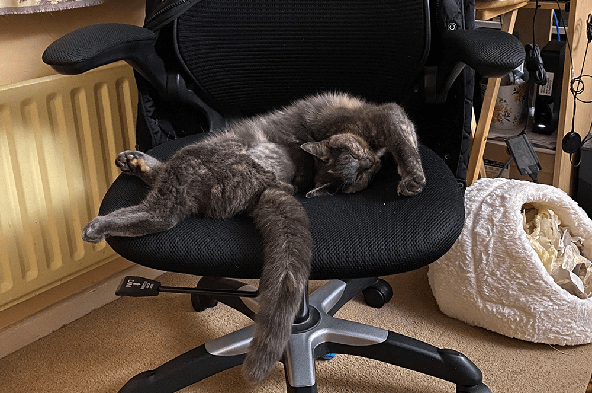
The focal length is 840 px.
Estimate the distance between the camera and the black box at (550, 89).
Around 5.9 ft
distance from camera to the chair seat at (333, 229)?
Around 3.6 ft
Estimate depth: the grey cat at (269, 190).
Around 3.8 ft
